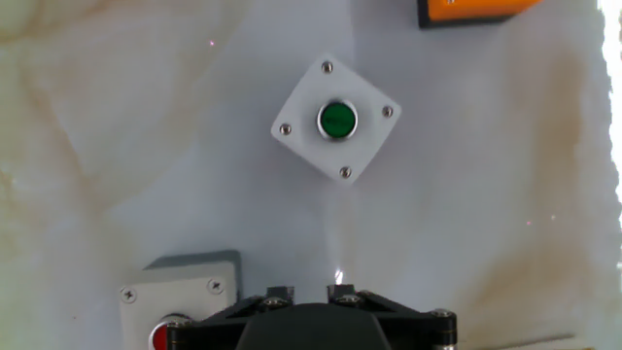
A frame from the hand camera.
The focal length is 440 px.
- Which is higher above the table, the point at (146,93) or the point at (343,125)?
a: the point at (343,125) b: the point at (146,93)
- a
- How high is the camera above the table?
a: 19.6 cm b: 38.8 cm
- b
